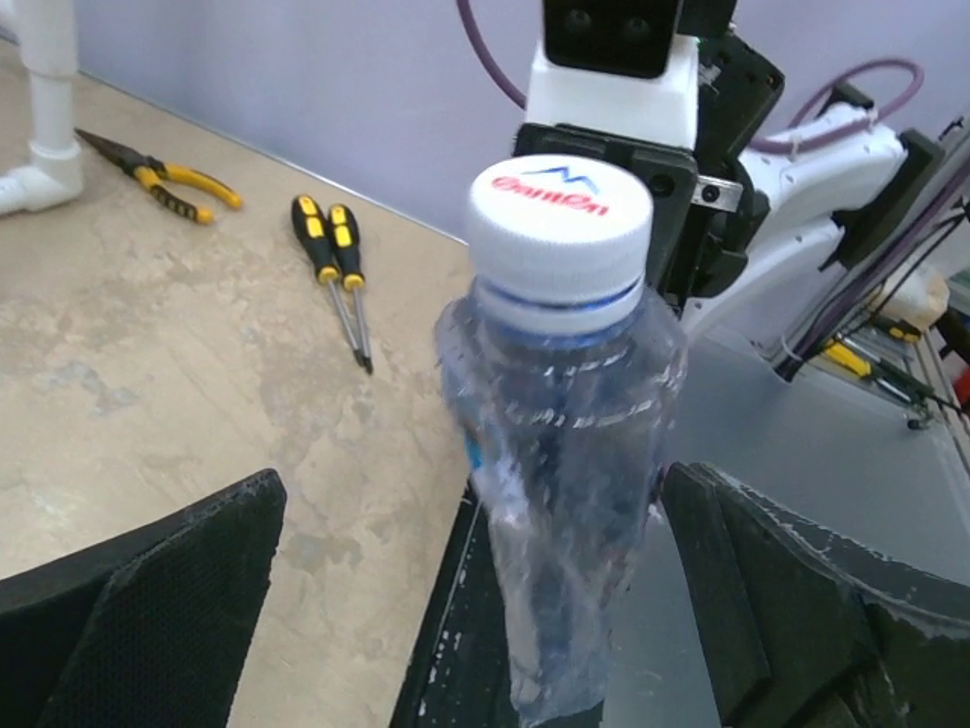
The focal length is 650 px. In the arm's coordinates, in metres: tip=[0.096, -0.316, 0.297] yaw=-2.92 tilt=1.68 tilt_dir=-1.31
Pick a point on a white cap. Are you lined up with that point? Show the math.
White cap: pixel (558, 208)
Spot straight below the gripper: (487, 476)
Offset right in the picture ≈ -0.011 m (measured parallel to the ground, though from here the point appears right of the landing spot)
Offset up in the picture ≈ -0.003 m
Picture right, in the arm's axes = (cos(yaw), sin(yaw)) = (cos(-2.92), sin(-2.92)) = (-0.976, -0.220)
Picture up, in the arm's axes = (-sin(yaw), cos(yaw)) = (0.220, -0.976)
Move = offset right × picture right + offset up × picture up = -0.011 × (-0.976, -0.220) + (-0.003) × (0.220, -0.976) = (0.010, 0.005) m
Target = tip + move = (0.096, -0.316) + (0.010, 0.005) = (0.106, -0.311) m
Length of the move = √(0.010² + 0.005²) = 0.011 m
Lined up (within 0.02 m)? 0.011 < 0.02, so yes
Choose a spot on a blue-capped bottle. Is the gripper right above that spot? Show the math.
Blue-capped bottle: pixel (558, 337)
Spot straight below the gripper: (487, 476)
Offset right in the picture ≈ -0.005 m (measured parallel to the ground, though from here the point appears right of the landing spot)
Offset up in the picture ≈ -0.013 m (measured parallel to the ground, though from here the point appears above the landing spot)
Picture right, in the arm's axes = (cos(yaw), sin(yaw)) = (cos(-2.92), sin(-2.92)) = (-0.976, -0.220)
Picture up, in the arm's axes = (-sin(yaw), cos(yaw)) = (0.220, -0.976)
Move = offset right × picture right + offset up × picture up = -0.005 × (-0.976, -0.220) + (-0.013) × (0.220, -0.976) = (0.002, 0.014) m
Target = tip + move = (0.096, -0.316) + (0.002, 0.014) = (0.098, -0.302) m
Length of the move = √(0.002² + 0.014²) = 0.014 m
Lined up (within 0.02 m)? 0.014 < 0.02, so yes
